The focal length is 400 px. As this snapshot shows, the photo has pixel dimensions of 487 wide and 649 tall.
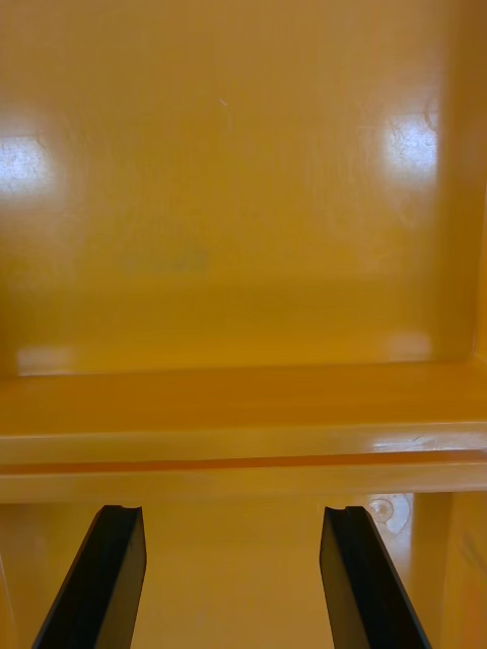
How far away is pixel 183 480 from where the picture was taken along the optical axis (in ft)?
0.614

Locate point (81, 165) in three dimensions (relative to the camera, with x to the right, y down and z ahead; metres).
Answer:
(-0.082, -0.085, 0.212)

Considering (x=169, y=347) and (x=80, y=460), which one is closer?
(x=80, y=460)

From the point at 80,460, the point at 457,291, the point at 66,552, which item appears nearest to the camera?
the point at 80,460

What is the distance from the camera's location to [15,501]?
0.194 metres

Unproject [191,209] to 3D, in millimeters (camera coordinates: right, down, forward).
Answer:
(-24, -62, 217)

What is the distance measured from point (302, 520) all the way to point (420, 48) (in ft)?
0.909

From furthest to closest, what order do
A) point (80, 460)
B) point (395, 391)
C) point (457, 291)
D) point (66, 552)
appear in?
1. point (66, 552)
2. point (457, 291)
3. point (395, 391)
4. point (80, 460)

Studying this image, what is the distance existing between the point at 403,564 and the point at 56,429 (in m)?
0.242

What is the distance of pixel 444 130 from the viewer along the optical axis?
0.676ft

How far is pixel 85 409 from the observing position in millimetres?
199

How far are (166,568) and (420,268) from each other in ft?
0.828

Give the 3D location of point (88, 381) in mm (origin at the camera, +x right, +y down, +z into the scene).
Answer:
(-84, 33, 230)

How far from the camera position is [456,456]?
0.184 m

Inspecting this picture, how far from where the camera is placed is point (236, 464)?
184mm

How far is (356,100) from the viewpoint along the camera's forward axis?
0.203 metres

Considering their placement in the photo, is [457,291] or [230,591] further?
[230,591]

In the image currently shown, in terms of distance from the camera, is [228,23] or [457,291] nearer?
[228,23]

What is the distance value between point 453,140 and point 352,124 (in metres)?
0.054

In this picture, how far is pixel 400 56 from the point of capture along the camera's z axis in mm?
198

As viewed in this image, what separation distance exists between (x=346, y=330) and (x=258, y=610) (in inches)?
8.19

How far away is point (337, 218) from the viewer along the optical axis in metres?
0.217

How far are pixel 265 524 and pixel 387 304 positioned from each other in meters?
0.161
